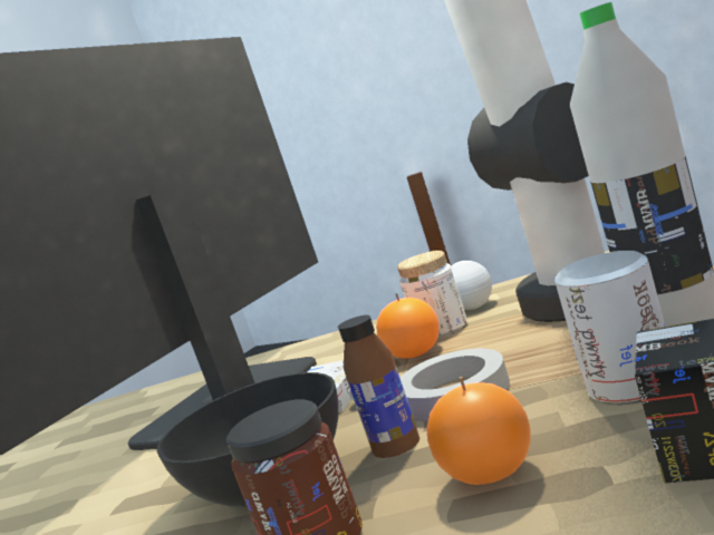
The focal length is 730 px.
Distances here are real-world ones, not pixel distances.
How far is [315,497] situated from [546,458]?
179mm

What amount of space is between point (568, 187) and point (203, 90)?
0.507 metres

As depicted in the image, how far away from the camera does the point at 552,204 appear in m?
0.815

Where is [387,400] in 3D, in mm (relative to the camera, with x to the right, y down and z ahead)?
(26, 114, 623)

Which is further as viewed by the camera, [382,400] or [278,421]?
[382,400]

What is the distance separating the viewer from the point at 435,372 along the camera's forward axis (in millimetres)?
754

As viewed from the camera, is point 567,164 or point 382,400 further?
point 567,164

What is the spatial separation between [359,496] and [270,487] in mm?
121

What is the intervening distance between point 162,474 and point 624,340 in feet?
1.599

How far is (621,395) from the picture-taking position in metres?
0.581

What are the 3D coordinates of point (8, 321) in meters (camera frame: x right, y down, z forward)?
(-0.332, 0.052, 0.694)

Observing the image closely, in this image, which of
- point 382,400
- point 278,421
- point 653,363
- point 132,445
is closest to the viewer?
point 653,363

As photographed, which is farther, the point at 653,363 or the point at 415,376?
the point at 415,376

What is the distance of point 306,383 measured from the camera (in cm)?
70.7

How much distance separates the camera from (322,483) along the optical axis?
0.493 meters

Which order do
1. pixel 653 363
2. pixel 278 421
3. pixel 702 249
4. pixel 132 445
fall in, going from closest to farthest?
1. pixel 653 363
2. pixel 278 421
3. pixel 702 249
4. pixel 132 445

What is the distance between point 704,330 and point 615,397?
121mm

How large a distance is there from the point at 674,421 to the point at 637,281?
14.0cm

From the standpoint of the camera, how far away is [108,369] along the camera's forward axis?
0.781 meters

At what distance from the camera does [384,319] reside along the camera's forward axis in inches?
33.48

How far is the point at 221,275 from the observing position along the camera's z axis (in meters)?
0.959

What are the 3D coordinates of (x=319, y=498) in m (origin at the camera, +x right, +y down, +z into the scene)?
(-0.025, 0.156, 0.491)

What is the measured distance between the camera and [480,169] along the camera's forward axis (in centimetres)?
86.5
